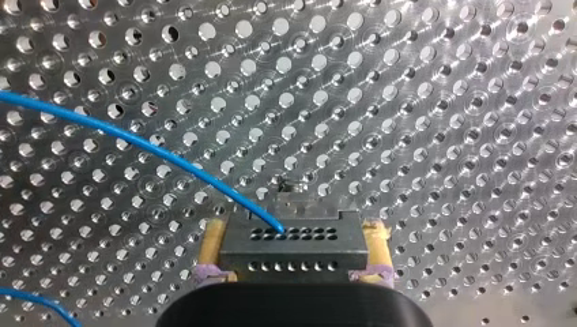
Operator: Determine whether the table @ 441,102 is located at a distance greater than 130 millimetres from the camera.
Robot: Yes.
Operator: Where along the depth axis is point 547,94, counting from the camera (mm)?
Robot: Approx. 235 millimetres.
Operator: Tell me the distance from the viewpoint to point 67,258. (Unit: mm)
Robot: Approx. 284 millimetres.
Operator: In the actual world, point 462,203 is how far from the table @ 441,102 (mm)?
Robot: Approx. 69 millimetres.
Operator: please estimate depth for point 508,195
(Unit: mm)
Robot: Approx. 262 millimetres.
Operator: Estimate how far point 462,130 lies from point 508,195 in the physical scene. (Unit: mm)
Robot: Approx. 57 millimetres.
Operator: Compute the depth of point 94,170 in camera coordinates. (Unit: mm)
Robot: Approx. 254 millimetres.
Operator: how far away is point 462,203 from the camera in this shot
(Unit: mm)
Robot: Approx. 264 millimetres.
